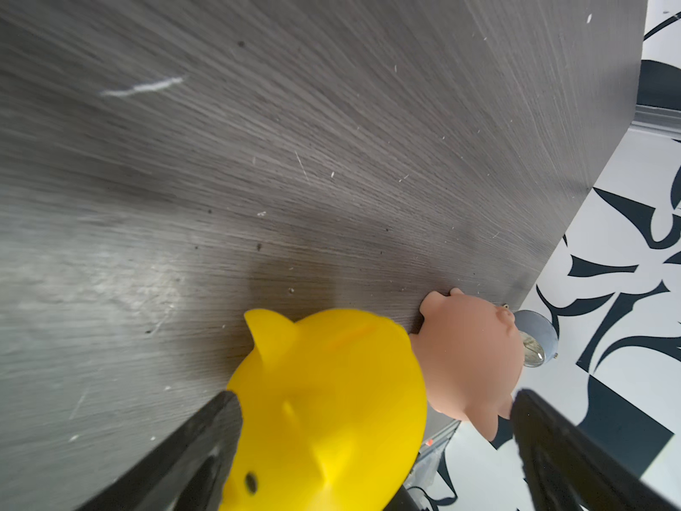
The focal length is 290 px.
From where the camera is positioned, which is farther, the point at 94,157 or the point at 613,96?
the point at 613,96

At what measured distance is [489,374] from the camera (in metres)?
0.239

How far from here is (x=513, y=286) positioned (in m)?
0.484

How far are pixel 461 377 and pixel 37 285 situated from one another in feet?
0.876

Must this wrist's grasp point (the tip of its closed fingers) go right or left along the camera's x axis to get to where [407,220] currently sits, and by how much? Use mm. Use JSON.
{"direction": "right", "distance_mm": 42}

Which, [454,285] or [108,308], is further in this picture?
[454,285]

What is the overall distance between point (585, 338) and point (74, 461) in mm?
765

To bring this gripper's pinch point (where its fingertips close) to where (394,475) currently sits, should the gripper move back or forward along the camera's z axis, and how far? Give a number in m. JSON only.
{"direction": "forward", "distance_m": 0.037}

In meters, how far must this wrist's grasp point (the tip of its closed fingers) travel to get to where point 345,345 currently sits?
0.038

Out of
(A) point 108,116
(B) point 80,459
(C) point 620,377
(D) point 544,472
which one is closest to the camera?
(D) point 544,472

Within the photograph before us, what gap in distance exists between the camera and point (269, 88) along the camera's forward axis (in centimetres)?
12.0

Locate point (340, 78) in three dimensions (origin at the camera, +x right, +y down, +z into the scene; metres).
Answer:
(0.001, -0.079, 0.135)

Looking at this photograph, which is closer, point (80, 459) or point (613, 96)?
point (80, 459)

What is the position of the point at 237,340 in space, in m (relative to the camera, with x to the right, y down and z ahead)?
(-0.058, 0.046, 0.173)

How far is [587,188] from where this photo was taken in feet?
1.645

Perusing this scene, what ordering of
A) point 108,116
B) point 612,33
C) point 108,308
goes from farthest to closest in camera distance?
point 612,33 → point 108,308 → point 108,116

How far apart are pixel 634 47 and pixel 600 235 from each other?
13.83 inches

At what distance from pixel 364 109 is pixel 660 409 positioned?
0.731 m

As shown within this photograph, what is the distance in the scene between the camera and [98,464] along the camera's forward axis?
0.158 m

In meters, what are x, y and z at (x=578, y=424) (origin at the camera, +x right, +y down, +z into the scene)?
(0.493, 0.328, 0.549)

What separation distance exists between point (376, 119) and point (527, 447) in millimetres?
150

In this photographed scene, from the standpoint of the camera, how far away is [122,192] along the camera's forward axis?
111 millimetres

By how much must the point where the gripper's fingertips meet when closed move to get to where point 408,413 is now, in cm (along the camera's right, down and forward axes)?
(2.3, 2.5, 4.4)

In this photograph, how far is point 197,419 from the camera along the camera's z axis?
0.280 ft

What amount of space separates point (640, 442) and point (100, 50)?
2.723ft

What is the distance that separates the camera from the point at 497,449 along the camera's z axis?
2.152ft

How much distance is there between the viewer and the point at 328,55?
0.416 ft
